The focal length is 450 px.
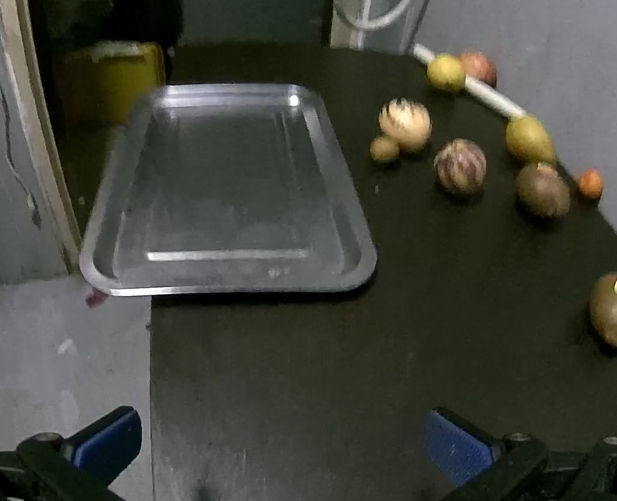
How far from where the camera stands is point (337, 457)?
0.217m

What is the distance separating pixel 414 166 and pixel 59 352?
103.7cm

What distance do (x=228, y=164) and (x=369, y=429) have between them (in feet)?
0.859

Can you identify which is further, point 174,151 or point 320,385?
point 174,151

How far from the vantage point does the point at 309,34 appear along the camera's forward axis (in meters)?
1.253

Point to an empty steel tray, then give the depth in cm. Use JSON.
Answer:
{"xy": [228, 187], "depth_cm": 36.7}

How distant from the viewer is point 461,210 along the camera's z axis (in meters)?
0.388

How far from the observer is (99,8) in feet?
4.619

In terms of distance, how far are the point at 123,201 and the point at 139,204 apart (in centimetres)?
1.4

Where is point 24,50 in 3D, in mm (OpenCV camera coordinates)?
(-605, -460, 750)

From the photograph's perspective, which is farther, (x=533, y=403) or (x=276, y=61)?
(x=276, y=61)

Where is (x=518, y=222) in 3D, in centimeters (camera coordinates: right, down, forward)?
(20.1, -3.1, 39.0)

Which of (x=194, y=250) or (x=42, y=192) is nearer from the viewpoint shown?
(x=194, y=250)

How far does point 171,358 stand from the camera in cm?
24.7

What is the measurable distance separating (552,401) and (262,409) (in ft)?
0.643

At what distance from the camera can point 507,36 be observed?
57.8 centimetres

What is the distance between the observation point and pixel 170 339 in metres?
0.257

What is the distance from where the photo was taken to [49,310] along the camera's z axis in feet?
3.658

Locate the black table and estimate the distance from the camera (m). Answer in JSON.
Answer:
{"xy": [397, 355], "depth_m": 0.269}
